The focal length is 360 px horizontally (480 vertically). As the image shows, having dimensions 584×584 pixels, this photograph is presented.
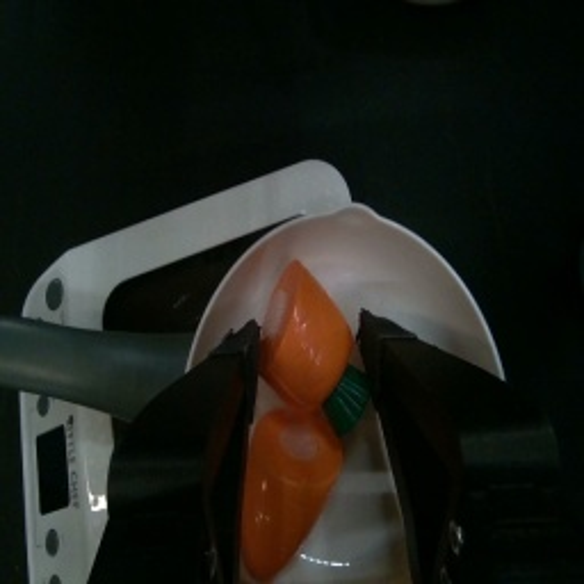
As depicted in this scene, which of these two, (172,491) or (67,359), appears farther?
(67,359)

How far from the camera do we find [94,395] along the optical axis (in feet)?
0.436

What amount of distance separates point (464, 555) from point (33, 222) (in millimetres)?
241

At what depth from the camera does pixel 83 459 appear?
162mm

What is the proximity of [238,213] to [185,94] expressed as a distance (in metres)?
0.087

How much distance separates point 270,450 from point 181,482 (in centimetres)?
5.8

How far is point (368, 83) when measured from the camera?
216 millimetres

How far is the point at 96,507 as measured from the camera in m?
0.158

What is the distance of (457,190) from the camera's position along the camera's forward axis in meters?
0.198

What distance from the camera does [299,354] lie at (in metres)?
0.125

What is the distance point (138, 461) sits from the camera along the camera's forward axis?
7.1cm

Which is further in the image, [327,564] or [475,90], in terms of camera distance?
[475,90]

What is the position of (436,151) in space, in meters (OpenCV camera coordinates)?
(0.082, -0.059, 0.204)

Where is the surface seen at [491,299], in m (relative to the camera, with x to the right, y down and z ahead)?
(0.102, 0.004, 0.184)

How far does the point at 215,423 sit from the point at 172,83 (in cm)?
19.6

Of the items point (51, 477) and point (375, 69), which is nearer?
point (51, 477)

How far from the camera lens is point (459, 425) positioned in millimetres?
75

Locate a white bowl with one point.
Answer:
(423, 286)
